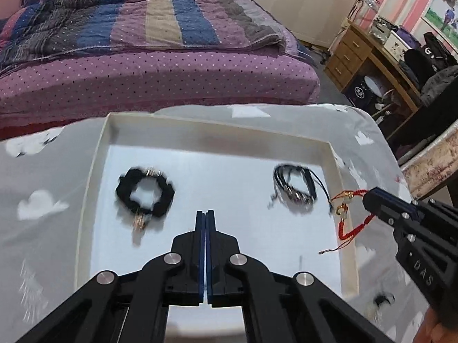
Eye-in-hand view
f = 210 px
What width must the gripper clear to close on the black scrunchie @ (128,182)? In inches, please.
Around 2.5 in

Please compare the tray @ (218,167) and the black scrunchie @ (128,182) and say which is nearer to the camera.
The black scrunchie

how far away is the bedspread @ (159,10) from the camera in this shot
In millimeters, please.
Around 940 mm

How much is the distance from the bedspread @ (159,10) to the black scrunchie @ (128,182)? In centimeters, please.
Around 115.1 cm

